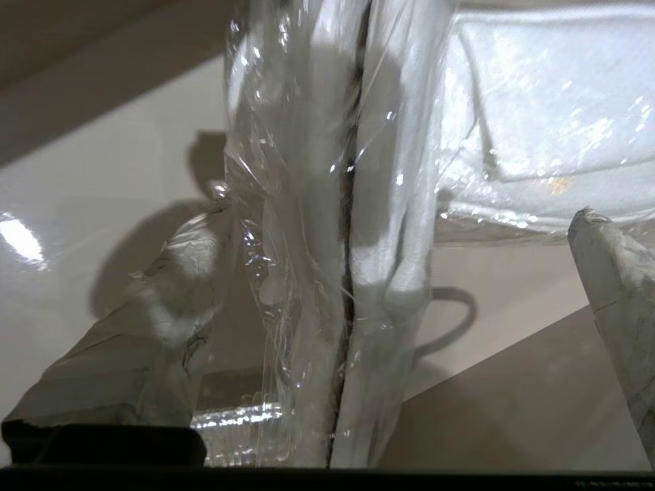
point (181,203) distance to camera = 23.2cm
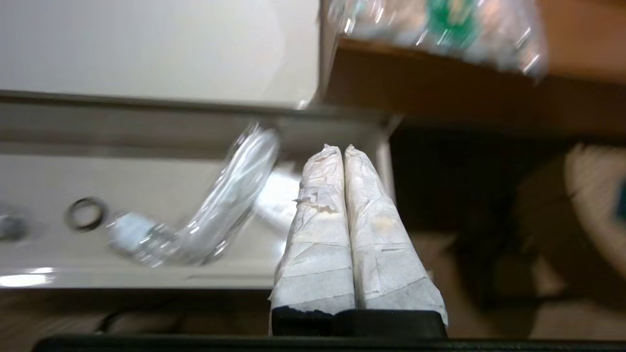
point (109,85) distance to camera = 52.5cm
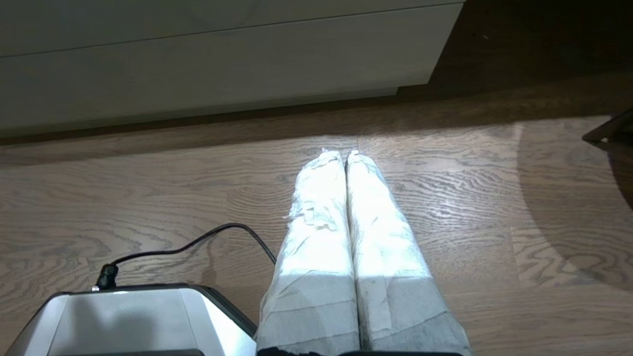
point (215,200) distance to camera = 88.5cm
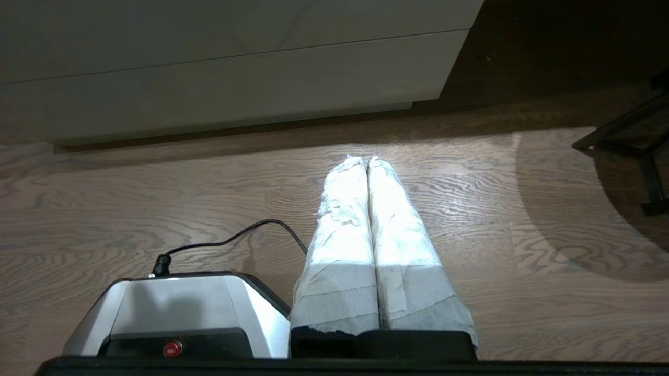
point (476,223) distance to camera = 82.9cm
